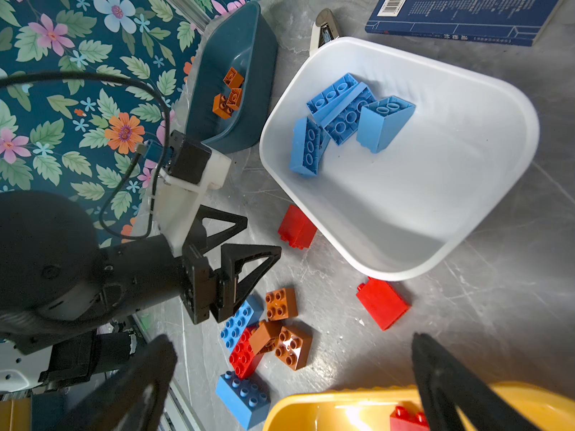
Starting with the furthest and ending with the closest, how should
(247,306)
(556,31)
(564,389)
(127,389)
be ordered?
(247,306), (556,31), (564,389), (127,389)

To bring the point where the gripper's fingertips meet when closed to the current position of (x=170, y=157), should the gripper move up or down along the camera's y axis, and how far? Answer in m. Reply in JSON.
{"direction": "up", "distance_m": 0.088}

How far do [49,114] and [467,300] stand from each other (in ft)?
2.796

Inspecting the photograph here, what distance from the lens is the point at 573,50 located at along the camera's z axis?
0.190 metres

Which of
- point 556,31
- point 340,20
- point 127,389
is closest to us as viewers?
point 127,389

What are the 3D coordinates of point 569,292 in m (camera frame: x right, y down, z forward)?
(0.198, 0.051, 0.167)

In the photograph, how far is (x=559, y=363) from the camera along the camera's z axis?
0.535 feet

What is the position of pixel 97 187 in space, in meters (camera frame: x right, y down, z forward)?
(-0.521, -0.073, 0.670)

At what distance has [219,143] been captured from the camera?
0.388 meters

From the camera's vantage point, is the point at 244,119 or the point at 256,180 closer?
the point at 244,119

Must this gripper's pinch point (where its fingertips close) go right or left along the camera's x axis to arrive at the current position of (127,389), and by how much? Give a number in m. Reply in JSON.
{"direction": "left", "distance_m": 0.046}

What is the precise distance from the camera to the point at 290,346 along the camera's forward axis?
0.876ft

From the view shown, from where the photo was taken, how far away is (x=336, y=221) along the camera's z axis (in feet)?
0.851

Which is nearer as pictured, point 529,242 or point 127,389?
point 127,389

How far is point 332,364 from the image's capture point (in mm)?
258

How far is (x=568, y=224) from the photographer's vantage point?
173mm

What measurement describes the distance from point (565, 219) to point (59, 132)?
0.889 metres

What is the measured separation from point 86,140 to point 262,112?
535 millimetres

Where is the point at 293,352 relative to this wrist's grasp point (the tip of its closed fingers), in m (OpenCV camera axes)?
(0.006, 0.093, 0.173)

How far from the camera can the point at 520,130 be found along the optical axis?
0.515ft

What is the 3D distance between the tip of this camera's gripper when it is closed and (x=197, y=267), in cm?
13.3

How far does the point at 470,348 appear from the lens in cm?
19.3

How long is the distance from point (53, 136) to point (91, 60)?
0.651 feet

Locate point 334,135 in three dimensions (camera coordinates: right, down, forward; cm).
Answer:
(5.9, -9.4, 29.8)

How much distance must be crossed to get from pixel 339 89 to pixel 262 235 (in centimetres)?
21.3

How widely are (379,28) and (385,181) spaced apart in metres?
0.196

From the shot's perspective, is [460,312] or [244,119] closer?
[460,312]
